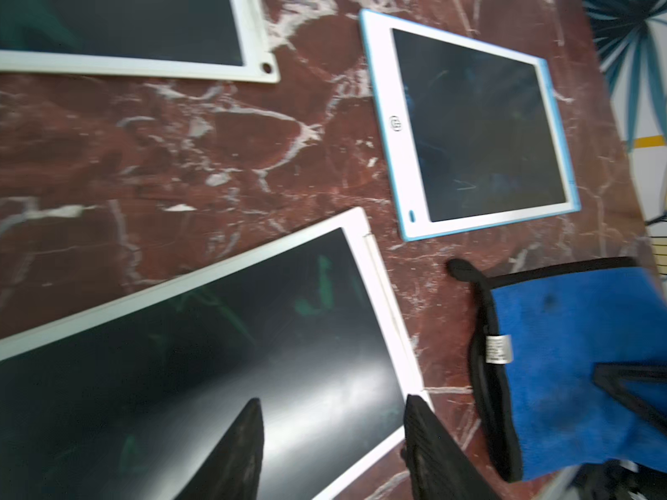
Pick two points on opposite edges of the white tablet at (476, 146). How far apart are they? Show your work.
Actual size ≈ 19.0 cm
Endpoints: (455, 34), (491, 225)
Size in pixels = √((491 - 455)² + (225 - 34)²) = 194 px
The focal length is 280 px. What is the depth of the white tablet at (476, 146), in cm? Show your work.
Depth = focal length · actual size / size in pixels = 280 · 19.0 / 194 = 27.4 cm
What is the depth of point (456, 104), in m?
0.277
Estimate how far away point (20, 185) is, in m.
0.134
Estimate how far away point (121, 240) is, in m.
0.149
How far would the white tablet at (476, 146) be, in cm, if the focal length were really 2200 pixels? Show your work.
Depth = focal length · actual size / size in pixels = 2200 · 19.0 / 194 = 215.5 cm
